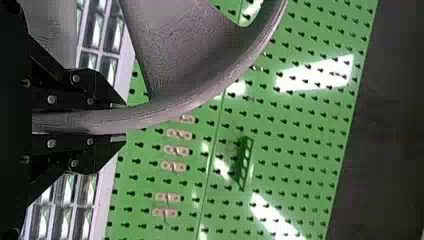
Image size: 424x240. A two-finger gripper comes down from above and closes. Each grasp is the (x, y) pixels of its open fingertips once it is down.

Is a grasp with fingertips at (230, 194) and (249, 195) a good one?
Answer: No

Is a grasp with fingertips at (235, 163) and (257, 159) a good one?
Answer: Yes

